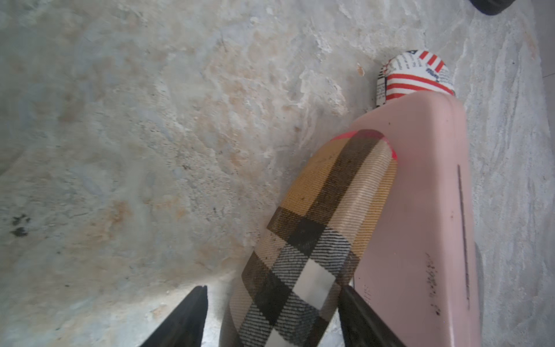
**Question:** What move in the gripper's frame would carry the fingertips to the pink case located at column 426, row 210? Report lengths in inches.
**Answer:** Right 3.4 inches, then up 1.0 inches, then forward 1.1 inches.

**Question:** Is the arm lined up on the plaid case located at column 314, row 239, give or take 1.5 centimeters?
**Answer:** No.

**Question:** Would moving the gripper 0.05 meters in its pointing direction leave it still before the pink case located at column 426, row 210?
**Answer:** No.

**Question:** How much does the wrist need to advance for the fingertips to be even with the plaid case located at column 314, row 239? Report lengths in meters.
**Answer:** Approx. 0.008 meters.

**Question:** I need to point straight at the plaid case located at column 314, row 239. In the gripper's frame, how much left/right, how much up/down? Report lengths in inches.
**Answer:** Right 0.8 inches, then up 0.9 inches.

